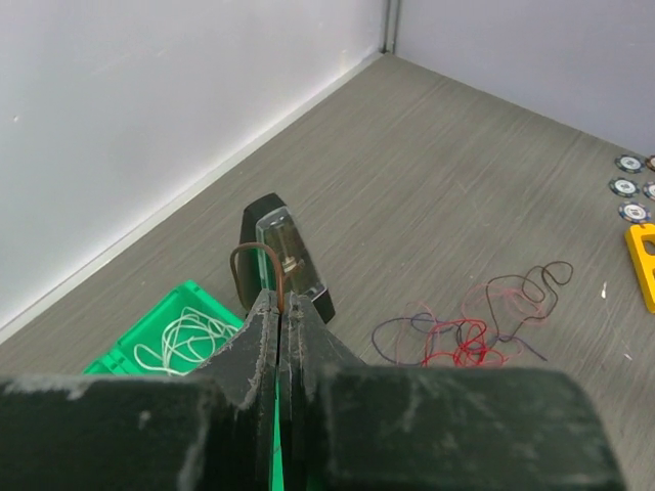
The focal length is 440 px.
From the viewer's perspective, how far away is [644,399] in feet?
1.686

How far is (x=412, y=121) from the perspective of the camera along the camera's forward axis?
80.4 centimetres

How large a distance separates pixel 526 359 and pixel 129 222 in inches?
22.99

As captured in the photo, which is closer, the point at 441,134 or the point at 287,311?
the point at 287,311

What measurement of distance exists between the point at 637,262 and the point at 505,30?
452 millimetres

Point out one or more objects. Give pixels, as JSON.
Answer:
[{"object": "thin dark cable", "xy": [279, 268]}]

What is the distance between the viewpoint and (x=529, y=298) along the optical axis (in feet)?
1.935

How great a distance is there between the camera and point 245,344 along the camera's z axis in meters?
0.095

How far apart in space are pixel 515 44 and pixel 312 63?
35.7cm

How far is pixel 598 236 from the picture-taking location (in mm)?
648

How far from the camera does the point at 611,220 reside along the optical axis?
2.178ft

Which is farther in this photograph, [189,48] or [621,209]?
[621,209]

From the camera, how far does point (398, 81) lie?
2.867ft

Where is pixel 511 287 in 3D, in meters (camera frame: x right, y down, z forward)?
(0.240, 0.056, 0.600)

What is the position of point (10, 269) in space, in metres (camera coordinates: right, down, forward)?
(-0.417, 0.032, 0.548)

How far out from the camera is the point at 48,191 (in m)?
0.538

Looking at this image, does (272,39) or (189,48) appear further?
(272,39)

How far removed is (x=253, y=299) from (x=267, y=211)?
157mm
